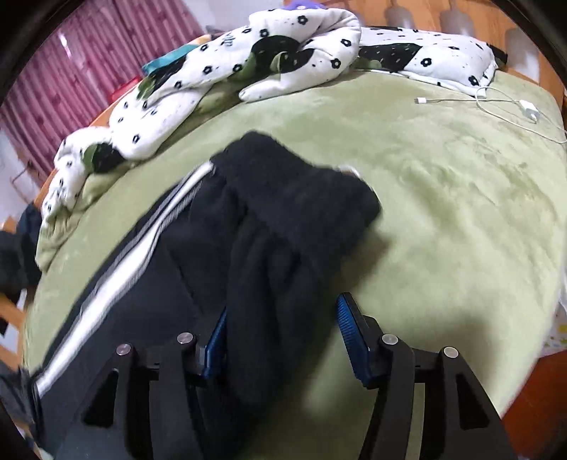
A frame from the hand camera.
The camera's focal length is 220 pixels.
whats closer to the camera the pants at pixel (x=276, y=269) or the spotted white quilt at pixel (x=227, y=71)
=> pants
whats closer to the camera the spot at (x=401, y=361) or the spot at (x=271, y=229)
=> spot at (x=401, y=361)
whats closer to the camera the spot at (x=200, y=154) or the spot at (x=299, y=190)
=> spot at (x=299, y=190)
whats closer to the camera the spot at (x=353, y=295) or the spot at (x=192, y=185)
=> spot at (x=353, y=295)
